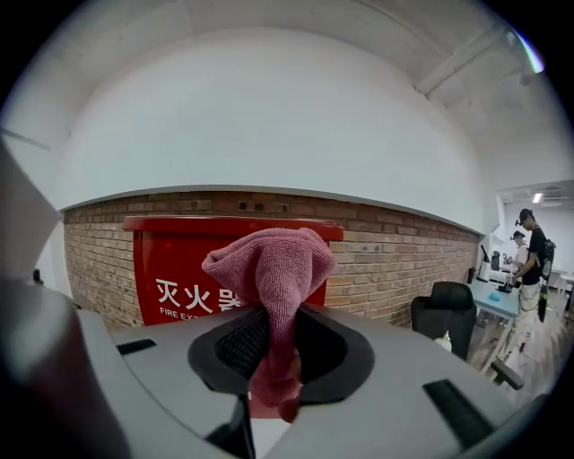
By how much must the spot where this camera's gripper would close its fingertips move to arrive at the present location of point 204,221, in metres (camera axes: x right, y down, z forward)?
(-0.101, -0.069, 0.060)

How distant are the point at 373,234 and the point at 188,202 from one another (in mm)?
974

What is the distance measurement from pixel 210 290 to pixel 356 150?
28.77 inches

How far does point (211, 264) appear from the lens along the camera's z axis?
0.301 ft

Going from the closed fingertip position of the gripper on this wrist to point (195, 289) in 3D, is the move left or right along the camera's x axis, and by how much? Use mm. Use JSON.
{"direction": "left", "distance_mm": 126}

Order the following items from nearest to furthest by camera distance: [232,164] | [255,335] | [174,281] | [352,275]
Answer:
1. [255,335]
2. [174,281]
3. [232,164]
4. [352,275]

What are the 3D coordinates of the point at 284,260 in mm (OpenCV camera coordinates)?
(0, 17, 88)

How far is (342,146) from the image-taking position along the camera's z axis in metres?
0.519

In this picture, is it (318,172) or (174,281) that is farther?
(318,172)

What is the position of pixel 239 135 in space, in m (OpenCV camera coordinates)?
(-0.189, -0.400, 0.467)

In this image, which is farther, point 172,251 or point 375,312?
point 375,312

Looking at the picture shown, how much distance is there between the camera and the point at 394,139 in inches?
21.91

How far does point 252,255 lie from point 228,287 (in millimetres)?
34

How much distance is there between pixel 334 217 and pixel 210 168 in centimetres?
58.7

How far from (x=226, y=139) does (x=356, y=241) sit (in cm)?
76.8

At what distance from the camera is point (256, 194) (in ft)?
1.999

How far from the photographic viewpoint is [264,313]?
0.083m

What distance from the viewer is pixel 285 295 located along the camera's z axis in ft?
0.273

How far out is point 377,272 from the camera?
0.682 m

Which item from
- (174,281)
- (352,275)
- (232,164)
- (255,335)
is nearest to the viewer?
(255,335)

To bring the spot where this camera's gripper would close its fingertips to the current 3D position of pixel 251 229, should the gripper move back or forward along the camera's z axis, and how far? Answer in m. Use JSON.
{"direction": "forward", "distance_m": 0.065}

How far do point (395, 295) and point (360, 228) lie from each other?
55.0cm

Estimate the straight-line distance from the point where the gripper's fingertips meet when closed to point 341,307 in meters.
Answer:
0.726

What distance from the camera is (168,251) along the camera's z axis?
16.8 cm

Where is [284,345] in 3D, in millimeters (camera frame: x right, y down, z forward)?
(-1, 85, 86)

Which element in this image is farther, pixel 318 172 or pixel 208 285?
pixel 318 172

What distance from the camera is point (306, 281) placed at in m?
0.091
